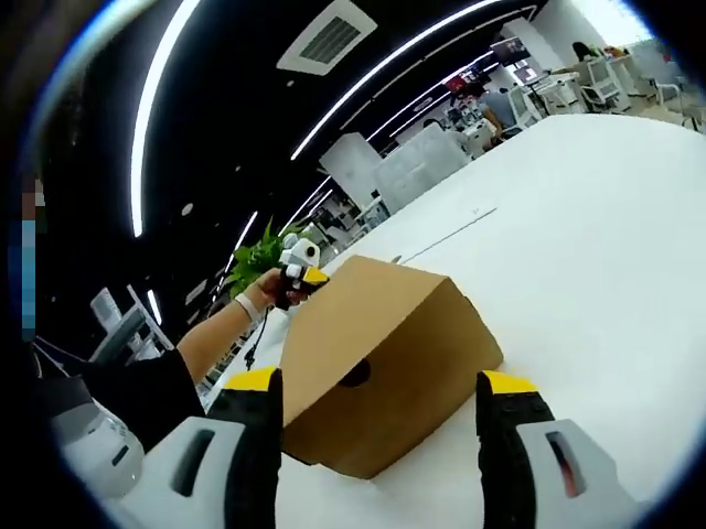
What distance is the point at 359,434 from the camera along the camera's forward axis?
0.416ft

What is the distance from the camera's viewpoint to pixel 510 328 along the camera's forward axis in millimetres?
175

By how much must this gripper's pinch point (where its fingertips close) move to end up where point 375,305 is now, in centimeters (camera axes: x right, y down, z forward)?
(-0.7, -2.8, 4.0)

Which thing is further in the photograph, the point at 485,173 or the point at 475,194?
the point at 485,173

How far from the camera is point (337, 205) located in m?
4.526

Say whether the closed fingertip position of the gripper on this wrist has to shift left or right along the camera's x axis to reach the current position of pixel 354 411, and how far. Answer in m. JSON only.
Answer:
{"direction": "left", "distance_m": 0.021}

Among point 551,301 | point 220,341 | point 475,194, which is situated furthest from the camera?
point 475,194

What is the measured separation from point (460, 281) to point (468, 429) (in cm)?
19.1

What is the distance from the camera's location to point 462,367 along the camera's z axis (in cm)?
14.1

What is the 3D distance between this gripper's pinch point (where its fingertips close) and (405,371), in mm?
13

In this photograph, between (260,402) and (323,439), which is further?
(323,439)

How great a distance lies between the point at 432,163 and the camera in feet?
3.330

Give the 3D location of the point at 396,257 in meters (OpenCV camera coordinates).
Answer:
(0.058, -0.024, 0.497)

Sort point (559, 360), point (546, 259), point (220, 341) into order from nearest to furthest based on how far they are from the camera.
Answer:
1. point (559, 360)
2. point (546, 259)
3. point (220, 341)

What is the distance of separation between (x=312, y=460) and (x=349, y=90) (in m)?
4.573

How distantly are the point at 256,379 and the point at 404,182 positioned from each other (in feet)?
3.835

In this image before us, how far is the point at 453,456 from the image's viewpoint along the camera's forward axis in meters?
0.113

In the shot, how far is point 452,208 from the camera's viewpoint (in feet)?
1.709

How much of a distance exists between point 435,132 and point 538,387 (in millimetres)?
1141

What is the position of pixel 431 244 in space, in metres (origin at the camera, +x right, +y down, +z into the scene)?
(0.120, -0.047, 0.435)

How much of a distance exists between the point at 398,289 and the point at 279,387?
101mm

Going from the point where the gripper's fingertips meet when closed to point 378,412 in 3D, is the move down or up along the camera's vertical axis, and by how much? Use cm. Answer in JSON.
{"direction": "down", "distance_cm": 3.7}

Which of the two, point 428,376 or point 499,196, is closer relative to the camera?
point 428,376

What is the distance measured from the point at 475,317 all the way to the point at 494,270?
0.471 ft

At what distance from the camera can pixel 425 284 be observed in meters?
0.139

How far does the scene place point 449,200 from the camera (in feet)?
1.928

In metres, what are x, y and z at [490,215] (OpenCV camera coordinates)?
(0.216, -0.095, 0.368)
